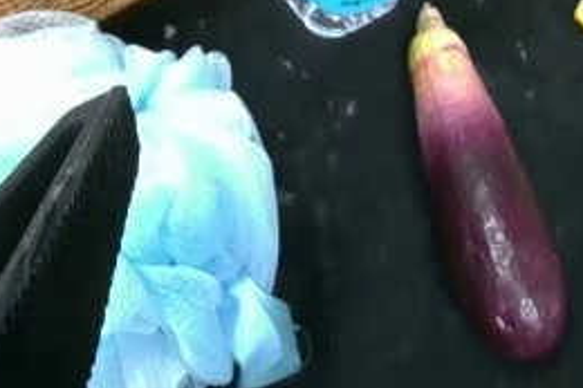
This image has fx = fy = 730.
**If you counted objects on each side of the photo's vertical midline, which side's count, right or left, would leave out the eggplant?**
left

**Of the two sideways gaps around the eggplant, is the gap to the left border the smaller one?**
no

